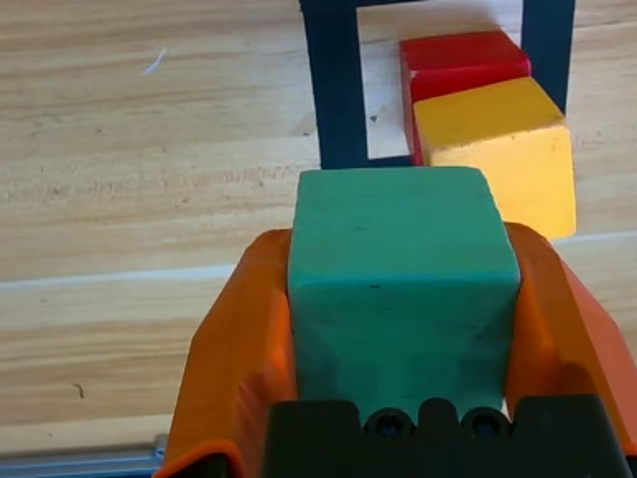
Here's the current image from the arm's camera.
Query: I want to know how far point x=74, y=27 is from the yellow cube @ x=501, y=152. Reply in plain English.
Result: The straight-line distance between point x=74, y=27 and the yellow cube @ x=501, y=152 is 16.6 centimeters.
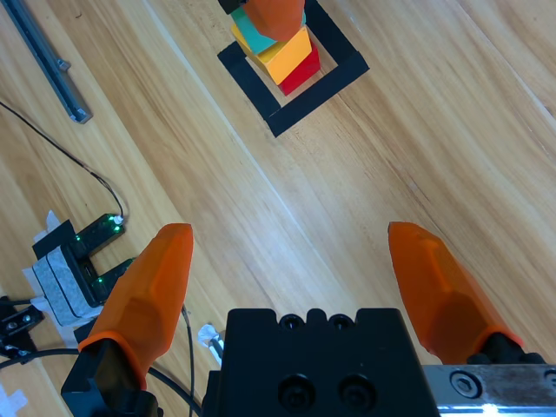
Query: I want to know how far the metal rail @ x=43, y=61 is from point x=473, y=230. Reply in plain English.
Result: The straight-line distance between the metal rail @ x=43, y=61 and point x=473, y=230 is 44.6 centimeters.
